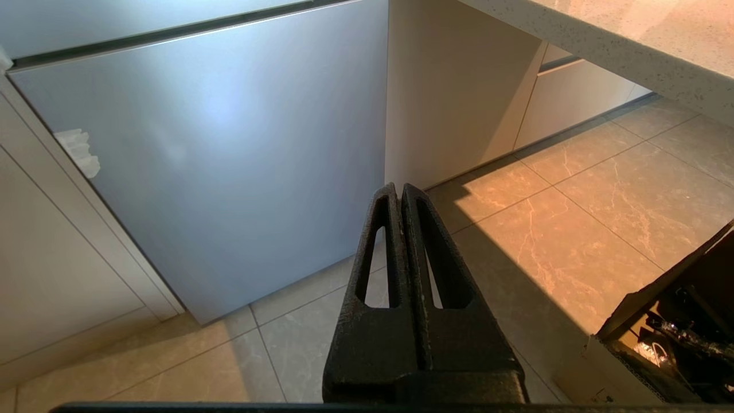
Operator: What is the depth separation between the spot at (292, 173) and the spot at (63, 363), the farther of the two?
[A] 6.3 cm
[B] 2.9 cm
[C] 13.6 cm
[D] 29.7 cm
Robot: C
Operator: nearer the camera? the spot at (495, 46) or the spot at (614, 241)
[A] the spot at (495, 46)
[B] the spot at (614, 241)
Robot: A
Operator: How far does the cardboard box at (671, 338) lie from the point of view of this shot?
[A] 98.0 cm
[B] 24.5 cm
[C] 12.2 cm
[D] 49.0 cm
Robot: A
Operator: Am I right that the spot at (63, 321) is closer to the camera than the spot at (496, 170), or not?
[A] No
[B] Yes
Robot: B
Operator: How far is the spot at (63, 321) to the cardboard box at (671, 338)?
[A] 154.4 cm
[B] 275.5 cm
Robot: A
Operator: What distance separates the spot at (582, 91) from the camera?
[A] 259.2 cm
[B] 140.3 cm
Robot: B
